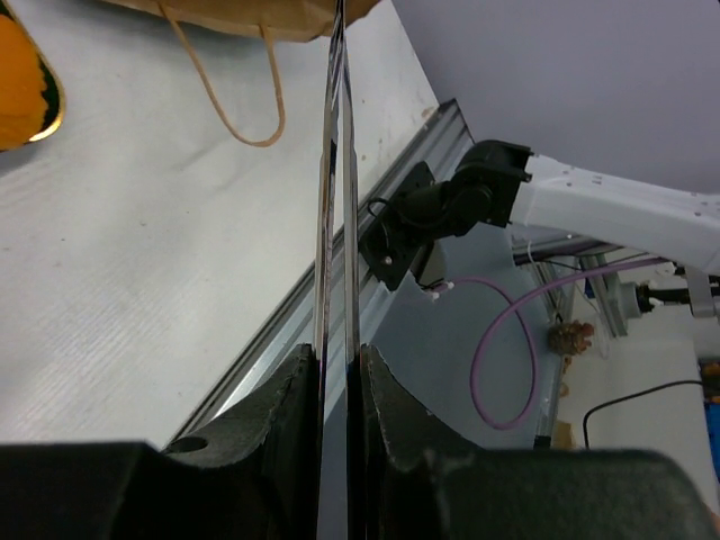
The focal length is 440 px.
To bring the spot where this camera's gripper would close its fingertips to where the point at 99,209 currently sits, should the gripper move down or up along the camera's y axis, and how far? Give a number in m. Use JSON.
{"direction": "up", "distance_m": 0.064}

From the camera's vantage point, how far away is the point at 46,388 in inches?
9.25

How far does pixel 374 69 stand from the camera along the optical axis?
551 millimetres

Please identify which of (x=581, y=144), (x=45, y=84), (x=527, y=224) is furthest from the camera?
(x=581, y=144)

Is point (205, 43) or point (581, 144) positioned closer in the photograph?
point (205, 43)

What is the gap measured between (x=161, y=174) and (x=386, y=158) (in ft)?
0.970

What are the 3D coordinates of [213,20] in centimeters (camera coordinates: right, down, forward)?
(-11.2, -18.3, 31.4)

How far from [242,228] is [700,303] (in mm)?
734

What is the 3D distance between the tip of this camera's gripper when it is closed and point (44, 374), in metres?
0.191

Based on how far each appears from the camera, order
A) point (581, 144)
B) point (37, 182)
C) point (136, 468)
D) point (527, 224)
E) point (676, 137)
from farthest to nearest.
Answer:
point (581, 144)
point (676, 137)
point (527, 224)
point (37, 182)
point (136, 468)

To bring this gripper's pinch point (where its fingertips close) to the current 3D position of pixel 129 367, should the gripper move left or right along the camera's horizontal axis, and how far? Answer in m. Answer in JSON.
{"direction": "left", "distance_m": 0.139}

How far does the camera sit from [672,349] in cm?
243.6

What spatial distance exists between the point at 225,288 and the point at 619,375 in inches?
100.46

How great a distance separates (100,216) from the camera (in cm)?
27.1

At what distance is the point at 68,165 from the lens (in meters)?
0.261

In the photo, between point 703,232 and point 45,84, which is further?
point 703,232

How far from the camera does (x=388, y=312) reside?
0.483m

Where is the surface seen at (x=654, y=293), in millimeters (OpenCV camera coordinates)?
(848, 58, 1282)

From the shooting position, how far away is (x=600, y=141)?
0.666 metres

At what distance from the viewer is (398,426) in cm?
7.8

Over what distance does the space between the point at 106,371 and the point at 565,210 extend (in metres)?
0.398

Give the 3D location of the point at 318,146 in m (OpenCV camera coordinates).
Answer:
(-0.049, -0.128, 0.443)

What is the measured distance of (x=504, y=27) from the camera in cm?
62.7

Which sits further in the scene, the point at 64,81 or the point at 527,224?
the point at 527,224

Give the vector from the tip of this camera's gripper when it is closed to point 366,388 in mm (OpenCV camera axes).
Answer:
(8, 2, -48)

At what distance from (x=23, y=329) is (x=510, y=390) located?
0.651 metres

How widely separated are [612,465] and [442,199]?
1.467 ft
